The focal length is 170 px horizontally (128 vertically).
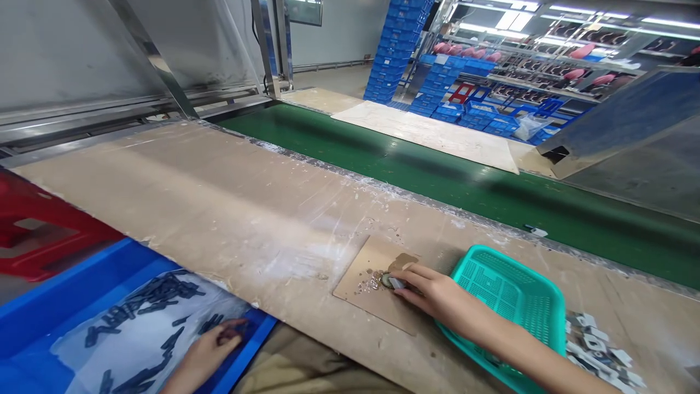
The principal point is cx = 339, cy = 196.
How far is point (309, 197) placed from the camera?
0.42 meters

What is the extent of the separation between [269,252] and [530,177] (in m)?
0.96

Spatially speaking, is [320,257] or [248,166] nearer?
[320,257]

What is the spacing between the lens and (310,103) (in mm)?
863

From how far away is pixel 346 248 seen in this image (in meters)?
0.35

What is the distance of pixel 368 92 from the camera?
8.470ft

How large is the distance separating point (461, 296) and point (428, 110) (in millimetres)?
3296

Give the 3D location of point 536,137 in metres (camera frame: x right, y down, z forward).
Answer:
(3.486, -1.386, 3.076)

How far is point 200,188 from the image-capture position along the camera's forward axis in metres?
0.40

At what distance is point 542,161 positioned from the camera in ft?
2.59

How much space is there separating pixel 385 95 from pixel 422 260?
326.9 cm

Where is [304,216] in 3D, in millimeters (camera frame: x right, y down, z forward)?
(-80, 57, 386)

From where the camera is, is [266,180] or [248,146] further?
[248,146]

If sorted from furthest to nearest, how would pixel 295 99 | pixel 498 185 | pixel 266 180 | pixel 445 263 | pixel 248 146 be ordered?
1. pixel 295 99
2. pixel 498 185
3. pixel 248 146
4. pixel 266 180
5. pixel 445 263

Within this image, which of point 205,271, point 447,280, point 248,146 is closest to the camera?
point 447,280

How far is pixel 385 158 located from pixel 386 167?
63mm

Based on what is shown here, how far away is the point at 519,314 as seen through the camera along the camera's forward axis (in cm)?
30.1

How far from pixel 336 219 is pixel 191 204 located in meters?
0.31

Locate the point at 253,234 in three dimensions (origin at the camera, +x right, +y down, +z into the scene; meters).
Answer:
(-0.173, 0.099, 0.344)

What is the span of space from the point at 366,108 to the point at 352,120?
23.8cm

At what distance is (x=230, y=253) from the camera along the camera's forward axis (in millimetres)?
312

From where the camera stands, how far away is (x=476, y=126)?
109.62 inches
